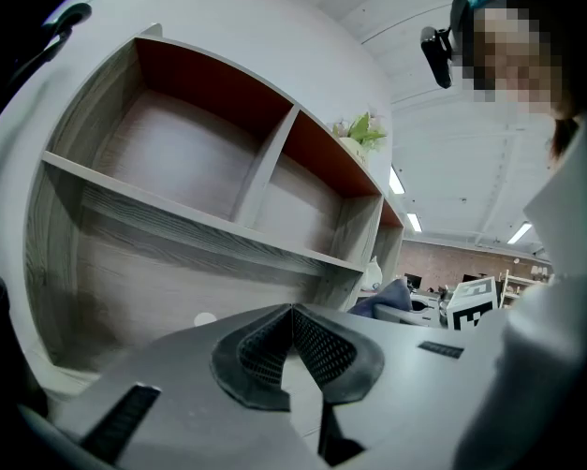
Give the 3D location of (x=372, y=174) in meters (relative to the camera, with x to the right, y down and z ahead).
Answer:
(0.348, -0.268, 0.551)

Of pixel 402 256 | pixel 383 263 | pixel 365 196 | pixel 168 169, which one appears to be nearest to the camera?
pixel 168 169

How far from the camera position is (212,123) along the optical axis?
8.80 inches

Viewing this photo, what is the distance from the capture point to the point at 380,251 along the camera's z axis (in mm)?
536

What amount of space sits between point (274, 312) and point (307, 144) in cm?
29.8

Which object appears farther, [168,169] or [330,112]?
[330,112]

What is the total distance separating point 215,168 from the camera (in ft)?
0.805

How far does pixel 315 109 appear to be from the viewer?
0.354 meters

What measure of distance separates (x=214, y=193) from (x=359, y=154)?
333 mm

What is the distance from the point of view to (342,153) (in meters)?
0.252

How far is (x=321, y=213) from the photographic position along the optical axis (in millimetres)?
406

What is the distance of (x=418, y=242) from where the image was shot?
369.7 cm

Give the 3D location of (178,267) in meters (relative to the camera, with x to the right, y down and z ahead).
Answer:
(-0.218, 0.061, 0.221)

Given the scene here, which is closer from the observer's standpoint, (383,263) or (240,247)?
(240,247)

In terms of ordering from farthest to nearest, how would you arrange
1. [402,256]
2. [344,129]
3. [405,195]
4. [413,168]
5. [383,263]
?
1. [402,256]
2. [405,195]
3. [413,168]
4. [383,263]
5. [344,129]

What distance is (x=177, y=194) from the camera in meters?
0.212

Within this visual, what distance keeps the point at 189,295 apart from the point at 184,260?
7.4 centimetres

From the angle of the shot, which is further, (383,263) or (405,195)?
(405,195)

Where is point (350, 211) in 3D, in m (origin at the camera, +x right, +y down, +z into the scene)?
(0.178, -0.075, 0.420)

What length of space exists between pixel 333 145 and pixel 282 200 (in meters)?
0.166

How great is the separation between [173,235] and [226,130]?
0.236m

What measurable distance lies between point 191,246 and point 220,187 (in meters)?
0.128

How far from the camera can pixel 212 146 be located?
0.769ft
